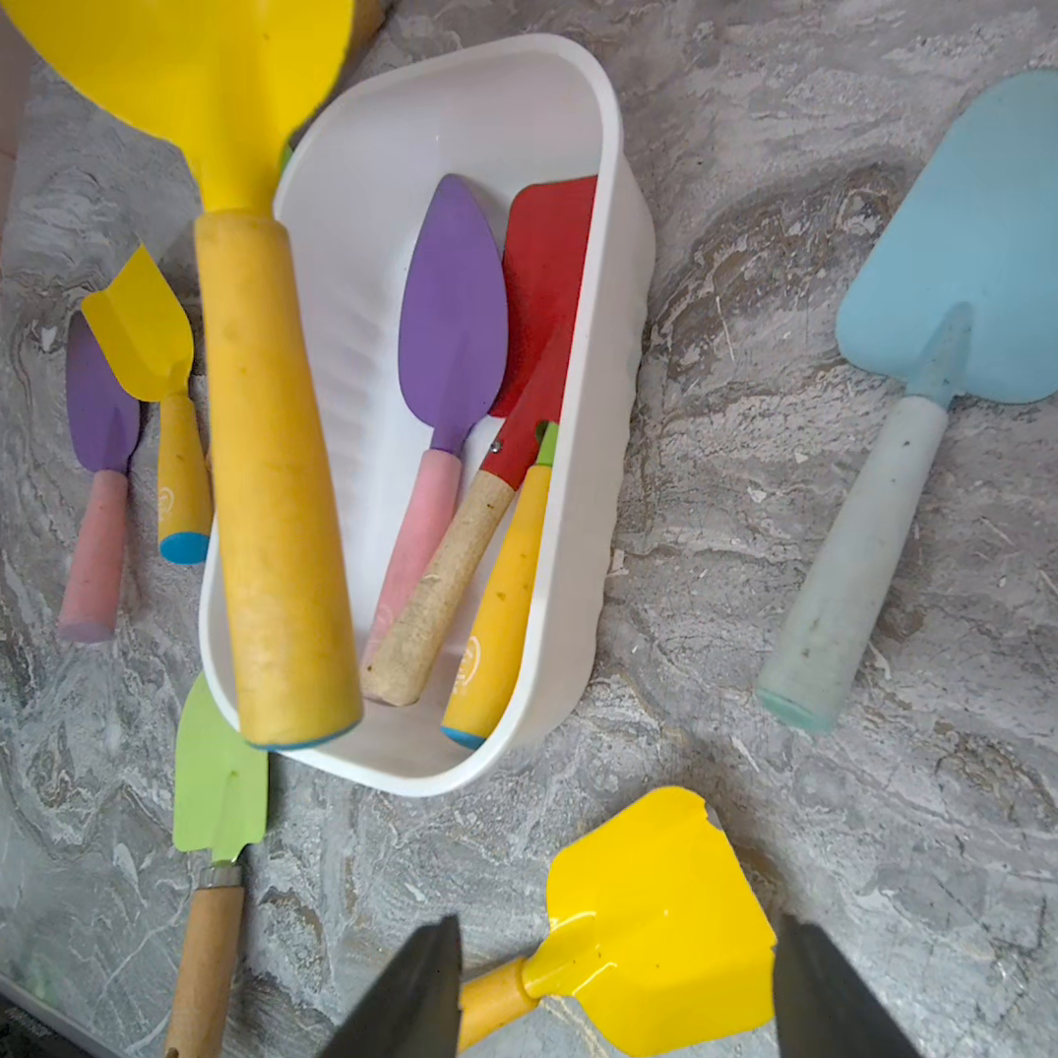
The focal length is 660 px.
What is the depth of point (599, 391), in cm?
22.2
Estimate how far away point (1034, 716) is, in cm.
19.9
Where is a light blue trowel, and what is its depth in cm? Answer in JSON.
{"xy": [965, 313], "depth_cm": 21.6}
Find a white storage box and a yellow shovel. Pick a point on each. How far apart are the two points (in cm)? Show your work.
White storage box: pixel (506, 112), depth ≈ 27.5 cm
Yellow shovel: pixel (656, 949), depth ≈ 23.3 cm
Difference across the image ≈ 30.9 cm
Depth difference = 27.5 − 23.3 = 4.2 cm
Total distance = √(difference across the image² + depth difference²) = √(30.9² + 4.2²) = 31.2 cm
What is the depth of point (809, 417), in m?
0.239
